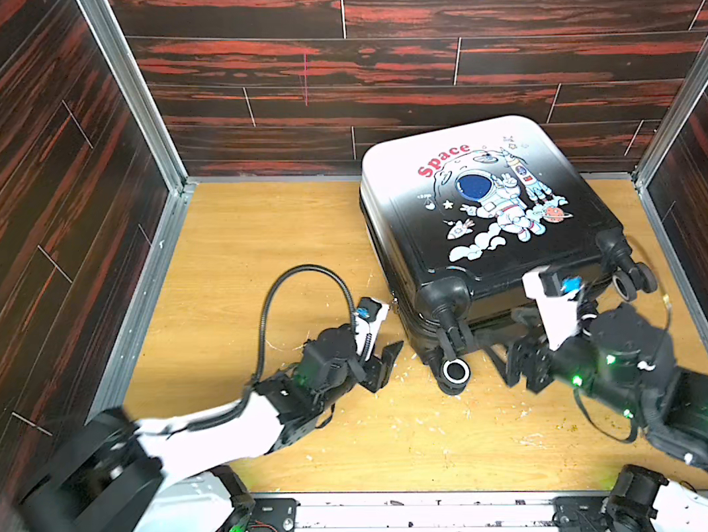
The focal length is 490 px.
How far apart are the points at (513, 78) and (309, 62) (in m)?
0.43
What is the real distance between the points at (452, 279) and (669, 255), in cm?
66.8
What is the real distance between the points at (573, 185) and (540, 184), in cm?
6.6
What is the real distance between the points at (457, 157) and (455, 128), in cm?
9.8
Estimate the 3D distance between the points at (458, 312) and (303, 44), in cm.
60.1
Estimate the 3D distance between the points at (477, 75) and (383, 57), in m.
0.20
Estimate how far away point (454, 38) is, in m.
0.95
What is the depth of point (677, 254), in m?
1.14
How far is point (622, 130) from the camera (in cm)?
117.5
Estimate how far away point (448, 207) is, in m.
0.86
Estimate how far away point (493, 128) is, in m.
1.01
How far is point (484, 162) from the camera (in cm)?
93.4
